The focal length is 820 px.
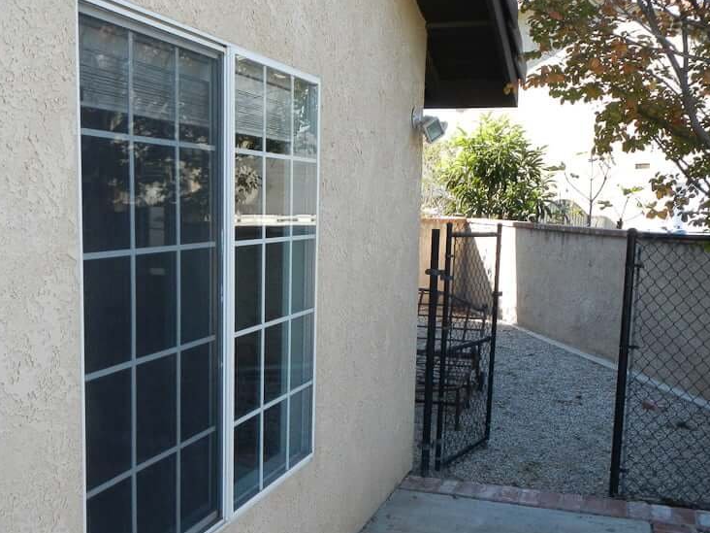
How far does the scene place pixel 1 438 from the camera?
207cm

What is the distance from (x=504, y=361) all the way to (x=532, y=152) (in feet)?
25.0

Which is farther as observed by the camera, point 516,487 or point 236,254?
point 516,487

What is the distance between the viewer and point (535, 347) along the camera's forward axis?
43.4 ft

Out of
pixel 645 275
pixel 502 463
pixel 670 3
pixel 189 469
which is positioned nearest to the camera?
pixel 189 469

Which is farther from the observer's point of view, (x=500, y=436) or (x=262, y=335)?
(x=500, y=436)

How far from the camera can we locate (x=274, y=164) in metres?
3.88

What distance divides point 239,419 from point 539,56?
15.8 feet

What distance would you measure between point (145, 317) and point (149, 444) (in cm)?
47

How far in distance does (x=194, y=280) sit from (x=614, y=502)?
461 cm

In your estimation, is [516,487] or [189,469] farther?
[516,487]

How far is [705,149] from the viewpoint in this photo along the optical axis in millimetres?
6043

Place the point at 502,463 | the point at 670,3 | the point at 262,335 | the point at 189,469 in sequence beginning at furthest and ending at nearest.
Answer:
the point at 502,463, the point at 670,3, the point at 262,335, the point at 189,469

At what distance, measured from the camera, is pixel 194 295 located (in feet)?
10.5

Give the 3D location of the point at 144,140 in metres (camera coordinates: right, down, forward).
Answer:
(-0.72, -0.43, 2.79)

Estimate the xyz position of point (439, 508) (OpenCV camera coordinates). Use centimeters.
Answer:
(64, 183, 621)

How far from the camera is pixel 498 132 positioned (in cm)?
1870

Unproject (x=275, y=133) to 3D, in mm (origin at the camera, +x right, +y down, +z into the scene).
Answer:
(-375, -627, 3877)

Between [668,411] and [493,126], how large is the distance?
34.8ft

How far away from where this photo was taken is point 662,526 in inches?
237

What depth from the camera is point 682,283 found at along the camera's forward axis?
9756 mm

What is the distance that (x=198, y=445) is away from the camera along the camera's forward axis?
3.27m

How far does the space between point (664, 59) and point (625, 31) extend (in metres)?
1.62
